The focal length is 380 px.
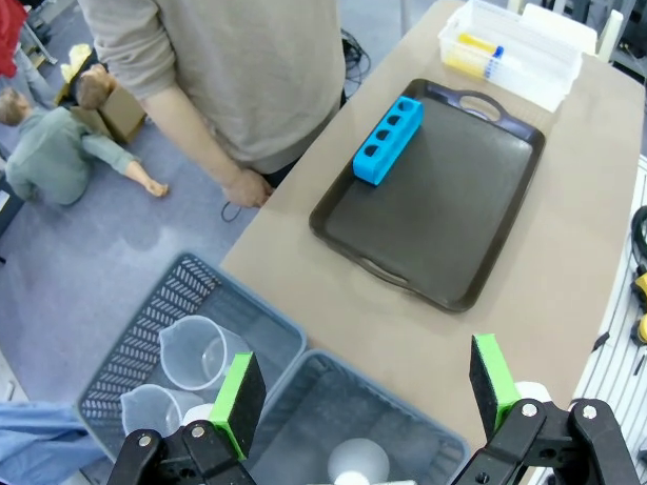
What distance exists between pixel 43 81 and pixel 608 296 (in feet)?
10.087

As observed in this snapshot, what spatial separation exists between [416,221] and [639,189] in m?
0.616

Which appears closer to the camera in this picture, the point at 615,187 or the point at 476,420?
the point at 476,420

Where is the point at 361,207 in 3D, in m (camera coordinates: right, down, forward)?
(0.064, -0.058, 0.630)

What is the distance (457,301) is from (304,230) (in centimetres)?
27.1

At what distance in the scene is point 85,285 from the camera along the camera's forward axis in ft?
5.749

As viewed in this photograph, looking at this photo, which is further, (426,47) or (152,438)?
(426,47)

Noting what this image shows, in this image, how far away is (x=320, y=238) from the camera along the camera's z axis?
0.593 m

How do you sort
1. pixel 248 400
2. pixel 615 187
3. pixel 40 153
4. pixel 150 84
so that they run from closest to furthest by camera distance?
pixel 248 400 → pixel 150 84 → pixel 615 187 → pixel 40 153

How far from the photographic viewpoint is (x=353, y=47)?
6.604 feet

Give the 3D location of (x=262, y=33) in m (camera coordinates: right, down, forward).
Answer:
(-0.095, -0.326, 0.530)

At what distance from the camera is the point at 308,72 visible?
0.656 meters

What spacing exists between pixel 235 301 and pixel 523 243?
474 mm

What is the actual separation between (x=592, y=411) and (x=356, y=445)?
16.84 inches

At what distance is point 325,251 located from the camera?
613mm

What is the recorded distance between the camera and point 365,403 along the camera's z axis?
0.504m

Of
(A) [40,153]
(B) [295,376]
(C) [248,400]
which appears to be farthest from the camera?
(A) [40,153]

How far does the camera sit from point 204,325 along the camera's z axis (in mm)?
494

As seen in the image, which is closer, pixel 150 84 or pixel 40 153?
pixel 150 84

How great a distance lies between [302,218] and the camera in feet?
2.105

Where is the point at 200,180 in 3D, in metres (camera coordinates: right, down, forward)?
(-0.634, -0.322, 1.896)

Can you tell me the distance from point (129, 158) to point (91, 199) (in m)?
0.399

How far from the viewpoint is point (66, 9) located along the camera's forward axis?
3468 millimetres
